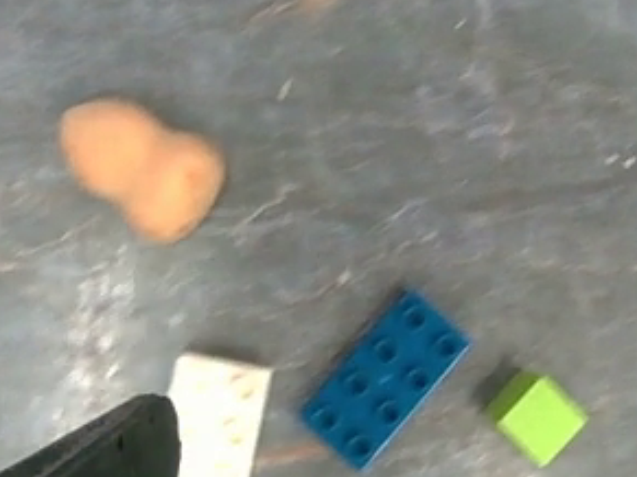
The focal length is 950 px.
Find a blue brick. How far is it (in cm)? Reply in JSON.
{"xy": [406, 353], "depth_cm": 34.9}
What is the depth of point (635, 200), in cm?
37.7
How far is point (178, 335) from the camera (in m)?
0.340
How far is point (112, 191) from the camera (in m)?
0.311
